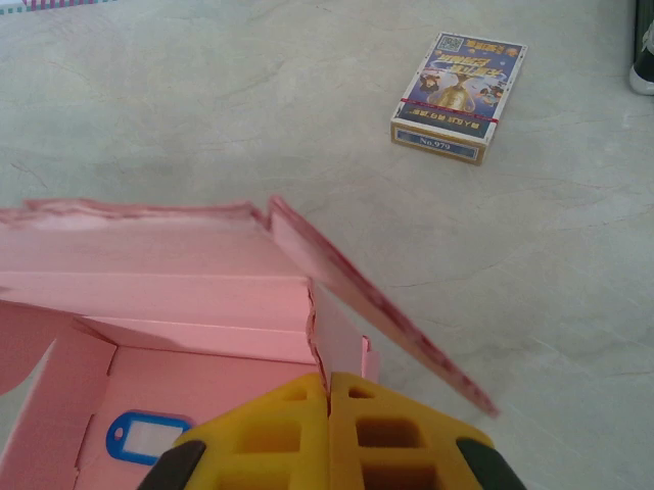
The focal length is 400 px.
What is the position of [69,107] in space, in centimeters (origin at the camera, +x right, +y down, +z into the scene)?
(-21.4, -11.8, 33.8)

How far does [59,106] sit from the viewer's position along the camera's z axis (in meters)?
0.341

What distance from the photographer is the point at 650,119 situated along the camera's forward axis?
23.5cm

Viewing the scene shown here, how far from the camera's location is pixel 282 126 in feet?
0.934

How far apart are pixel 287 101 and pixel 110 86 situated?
0.166 meters

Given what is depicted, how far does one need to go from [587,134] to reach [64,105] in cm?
39.7

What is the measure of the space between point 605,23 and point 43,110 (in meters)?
0.443

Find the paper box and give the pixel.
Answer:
(193, 296)

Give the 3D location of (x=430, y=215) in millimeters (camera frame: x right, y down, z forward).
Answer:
(63, -18, 232)

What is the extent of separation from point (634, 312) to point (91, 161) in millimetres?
356

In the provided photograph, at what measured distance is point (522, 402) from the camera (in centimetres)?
18.0

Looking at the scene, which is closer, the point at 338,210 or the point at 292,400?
the point at 292,400

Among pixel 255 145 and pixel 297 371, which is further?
pixel 255 145

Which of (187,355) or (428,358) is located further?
(187,355)

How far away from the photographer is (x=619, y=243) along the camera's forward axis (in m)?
0.206

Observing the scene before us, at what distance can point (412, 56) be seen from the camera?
29.4 centimetres

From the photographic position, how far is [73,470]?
202mm

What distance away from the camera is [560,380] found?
0.182 metres
